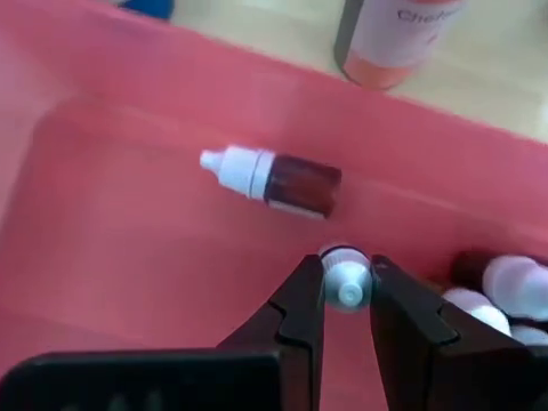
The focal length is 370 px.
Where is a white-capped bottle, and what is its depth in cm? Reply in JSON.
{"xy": [524, 285], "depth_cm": 10.4}
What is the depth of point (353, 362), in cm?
14.4
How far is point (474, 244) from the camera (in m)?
0.145
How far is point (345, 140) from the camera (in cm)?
11.7
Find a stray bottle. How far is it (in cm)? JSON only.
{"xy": [280, 178], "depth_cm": 12.5}
